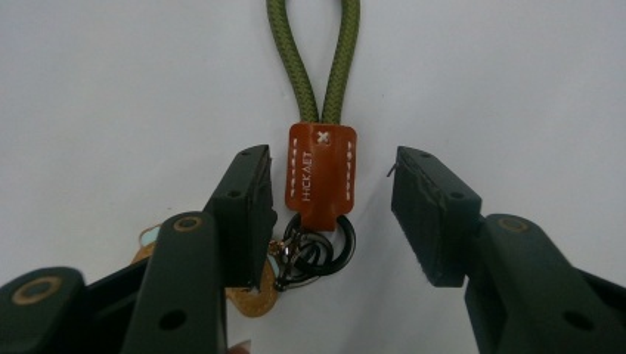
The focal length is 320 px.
Need the farther of point (439, 232) and point (604, 180) from the camera.
Answer:
Point (604, 180).
Depth to point (371, 295), please.
Answer:
~13.6 centimeters.
Estimate depth: point (316, 43).
Answer:
~12.6 centimeters.
Give me the depth of point (67, 176).
Answer:
~12.7 centimeters.
Report the depth value at point (396, 328).
Answer:
~13.8 centimeters.
At what distance from the camera does point (73, 105) appear?
Answer:
~12.4 centimeters.
